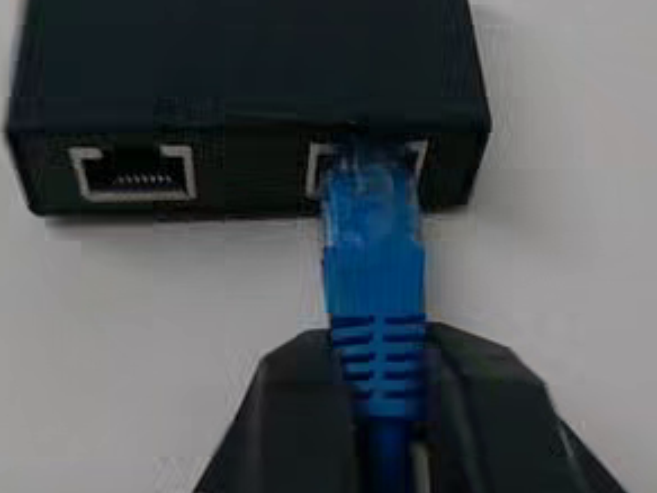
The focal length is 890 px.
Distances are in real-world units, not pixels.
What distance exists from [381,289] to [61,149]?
0.042 m

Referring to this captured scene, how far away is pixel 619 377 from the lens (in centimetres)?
11.4

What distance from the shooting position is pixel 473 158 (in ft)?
0.376

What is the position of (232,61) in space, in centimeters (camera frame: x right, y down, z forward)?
(-1.2, -2.3, 11.1)

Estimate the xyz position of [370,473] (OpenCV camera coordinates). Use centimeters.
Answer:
(0.4, 2.2, 8.6)

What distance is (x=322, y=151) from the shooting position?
111 mm

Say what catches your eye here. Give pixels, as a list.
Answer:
- blue Ethernet cable (374, 280)

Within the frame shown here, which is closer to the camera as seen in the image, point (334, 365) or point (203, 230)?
point (334, 365)

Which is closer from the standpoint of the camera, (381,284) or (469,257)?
(381,284)

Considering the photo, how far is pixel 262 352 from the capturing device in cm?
11.1

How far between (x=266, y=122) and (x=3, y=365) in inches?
1.76

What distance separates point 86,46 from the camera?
4.35 inches

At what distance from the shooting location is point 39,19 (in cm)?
11.2

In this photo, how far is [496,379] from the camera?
0.261 feet

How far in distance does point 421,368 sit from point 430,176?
0.111 ft

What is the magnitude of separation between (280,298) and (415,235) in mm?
24

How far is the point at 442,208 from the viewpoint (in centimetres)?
12.5
